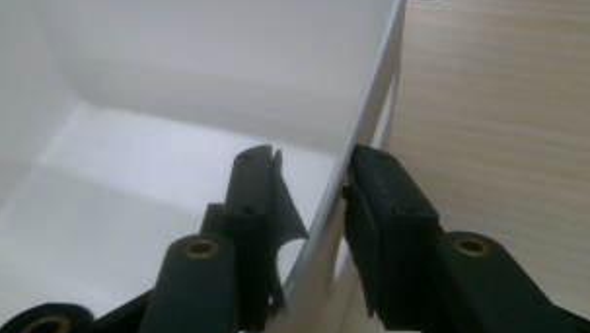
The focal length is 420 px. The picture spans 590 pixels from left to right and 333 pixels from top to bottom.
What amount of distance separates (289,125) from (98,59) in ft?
0.477

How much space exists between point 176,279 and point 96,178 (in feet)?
0.804

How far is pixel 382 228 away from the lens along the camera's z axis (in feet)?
0.254

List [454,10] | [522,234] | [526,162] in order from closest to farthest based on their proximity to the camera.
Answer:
[522,234], [526,162], [454,10]

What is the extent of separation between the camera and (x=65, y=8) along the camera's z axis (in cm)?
26.8

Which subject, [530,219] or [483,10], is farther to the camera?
[483,10]

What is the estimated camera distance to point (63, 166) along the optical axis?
0.286 meters

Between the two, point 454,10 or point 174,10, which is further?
point 454,10

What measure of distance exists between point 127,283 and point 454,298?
21.7 centimetres

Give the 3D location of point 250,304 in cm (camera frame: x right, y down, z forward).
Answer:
(-0.8, 2.5, 7.7)

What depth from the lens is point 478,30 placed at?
1.018 feet

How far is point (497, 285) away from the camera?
0.207ft

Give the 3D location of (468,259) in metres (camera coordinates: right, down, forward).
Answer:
(0.027, 0.015, 0.068)

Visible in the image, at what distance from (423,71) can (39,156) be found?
27.8 cm

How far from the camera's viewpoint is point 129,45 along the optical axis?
0.278 meters

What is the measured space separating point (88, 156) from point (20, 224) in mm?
61

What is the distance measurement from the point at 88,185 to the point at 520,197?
0.266 m

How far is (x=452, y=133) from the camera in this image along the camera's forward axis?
0.887 ft

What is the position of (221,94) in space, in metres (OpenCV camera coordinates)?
(-0.050, -0.048, 0.279)

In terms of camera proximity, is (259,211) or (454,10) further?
(454,10)

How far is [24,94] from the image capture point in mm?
274

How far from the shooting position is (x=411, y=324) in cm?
8.0

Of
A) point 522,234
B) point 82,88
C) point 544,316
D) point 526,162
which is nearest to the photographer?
point 544,316
